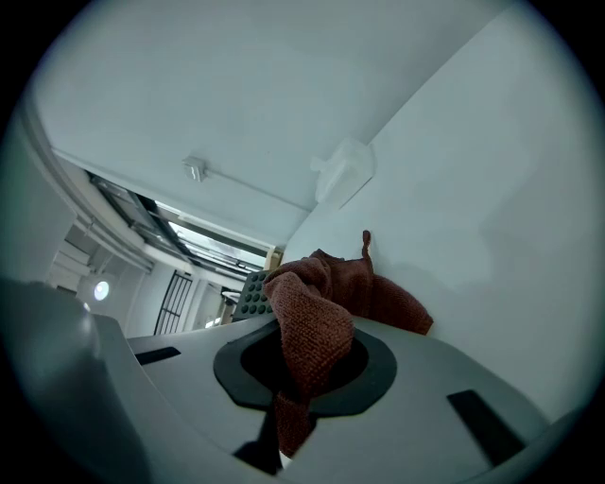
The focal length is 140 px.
Is the spot at pixel column 298, row 162 less than 820 millimeters from the camera?
(a) Yes (b) No
(a) Yes
Is the spot at pixel column 319, row 306 less than 32 millimeters from the camera?
(a) Yes (b) No
(b) No
Is the spot at pixel column 312, row 218 less than 790 millimeters from the camera?
(a) Yes (b) No
(a) Yes
Is the spot at pixel column 211, row 129 less than 600 millimeters from the camera?
(a) No (b) Yes
(b) Yes
Is the spot at pixel column 299, row 292 less than 100 millimeters from the camera?
(a) No (b) Yes
(b) Yes
Is the spot at pixel column 259, row 227 less than 1000 millimeters from the camera?
(a) No (b) Yes
(b) Yes
Now find how far the spot at pixel column 211, row 129 is from the spot at pixel column 259, row 227.
(a) 680 millimeters (b) 477 millimeters (c) 335 millimeters (d) 235 millimeters
(b) 477 millimeters
What depth does the camera see the spot at pixel column 277, row 313 at?
(a) 80 millimeters (b) 132 millimeters (c) 29 millimeters (d) 48 millimeters
(a) 80 millimeters
